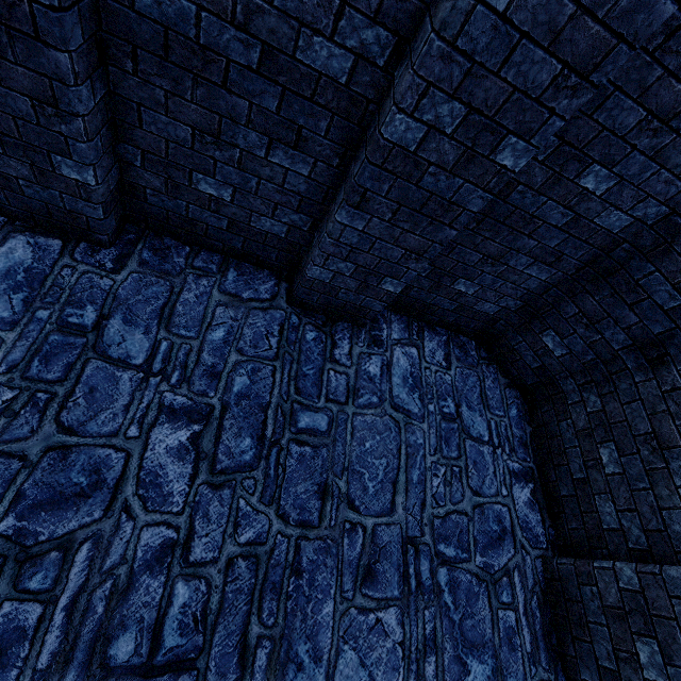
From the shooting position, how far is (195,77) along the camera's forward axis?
2.30 meters

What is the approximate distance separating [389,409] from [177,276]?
8.62 ft

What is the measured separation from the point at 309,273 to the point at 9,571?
2.99 m

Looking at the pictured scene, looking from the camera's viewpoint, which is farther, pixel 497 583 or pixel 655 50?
pixel 497 583

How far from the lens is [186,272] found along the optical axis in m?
3.49

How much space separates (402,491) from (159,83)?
3.92 m

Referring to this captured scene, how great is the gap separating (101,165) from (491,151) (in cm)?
285

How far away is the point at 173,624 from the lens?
229 centimetres

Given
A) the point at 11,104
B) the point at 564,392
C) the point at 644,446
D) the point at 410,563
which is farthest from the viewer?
the point at 564,392

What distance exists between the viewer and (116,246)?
331 cm

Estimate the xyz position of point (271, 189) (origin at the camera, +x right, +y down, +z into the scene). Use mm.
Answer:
(-607, -1332, 3012)

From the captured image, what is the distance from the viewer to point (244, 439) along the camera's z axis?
300cm

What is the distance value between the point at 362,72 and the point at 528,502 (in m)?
4.52

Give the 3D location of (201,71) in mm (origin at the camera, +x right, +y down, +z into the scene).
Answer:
(-927, -1794, 2273)

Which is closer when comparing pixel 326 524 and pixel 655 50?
pixel 655 50

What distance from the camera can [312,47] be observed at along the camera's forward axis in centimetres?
212

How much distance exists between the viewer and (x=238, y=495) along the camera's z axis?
279 cm

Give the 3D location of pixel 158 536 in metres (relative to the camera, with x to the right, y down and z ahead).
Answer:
(-1.32, 1.42, 2.46)

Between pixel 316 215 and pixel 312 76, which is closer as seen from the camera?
pixel 312 76

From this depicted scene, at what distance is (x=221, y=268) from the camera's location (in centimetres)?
369

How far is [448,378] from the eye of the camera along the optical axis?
14.2 ft

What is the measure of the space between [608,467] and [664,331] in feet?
4.92

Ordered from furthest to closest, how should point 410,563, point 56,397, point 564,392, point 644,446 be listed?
1. point 564,392
2. point 644,446
3. point 410,563
4. point 56,397
